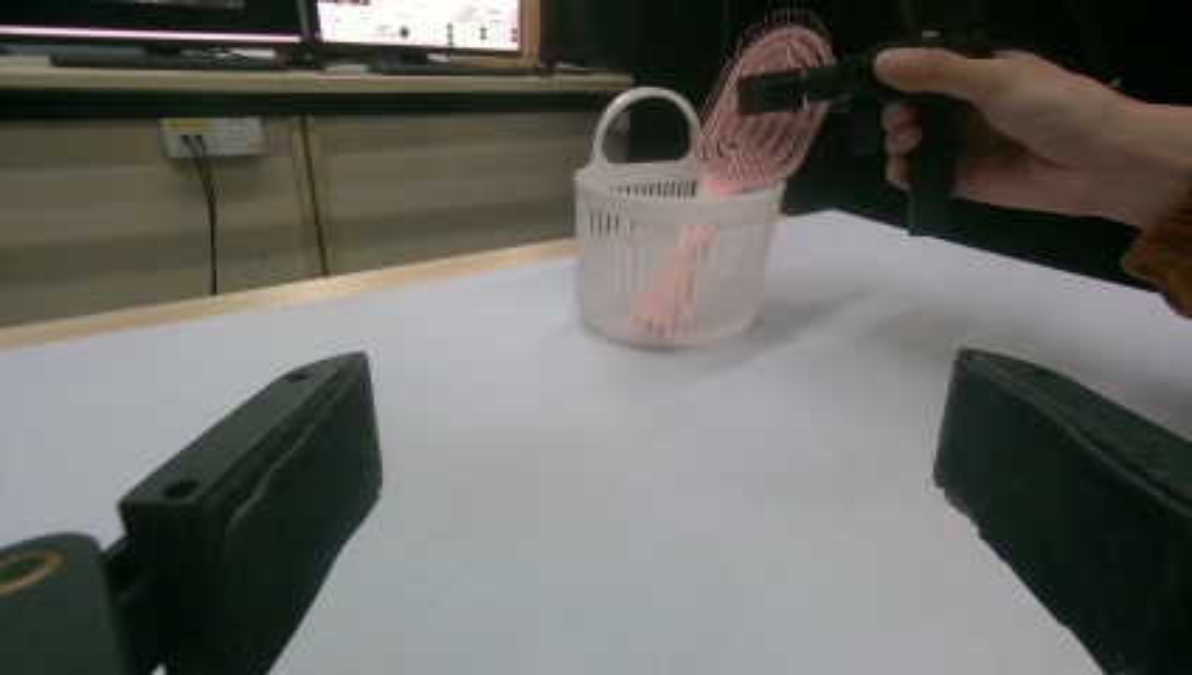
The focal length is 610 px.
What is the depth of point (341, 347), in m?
0.350
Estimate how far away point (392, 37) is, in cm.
164.5
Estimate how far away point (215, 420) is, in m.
0.282
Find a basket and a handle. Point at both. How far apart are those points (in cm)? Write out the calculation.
Basket: at (673, 248), depth ≈ 33.5 cm
Handle: at (648, 91), depth ≈ 37.6 cm
Offset across the image ≈ 10.4 cm
Depth offset = 37.6 − 33.5 = 4.1 cm
Straight-line distance = √(offset across the image² + depth offset²) = √(10.4² + 4.1²) = 11.2 cm
